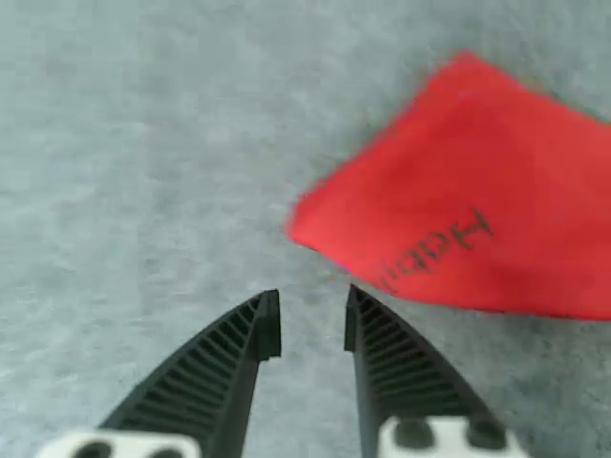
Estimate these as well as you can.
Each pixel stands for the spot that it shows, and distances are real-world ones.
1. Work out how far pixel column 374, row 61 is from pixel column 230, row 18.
4.0in
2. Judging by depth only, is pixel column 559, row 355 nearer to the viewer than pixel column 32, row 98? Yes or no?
yes
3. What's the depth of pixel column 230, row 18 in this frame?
11.3in
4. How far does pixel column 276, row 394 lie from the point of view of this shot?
10.4in
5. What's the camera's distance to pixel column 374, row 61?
10.7in
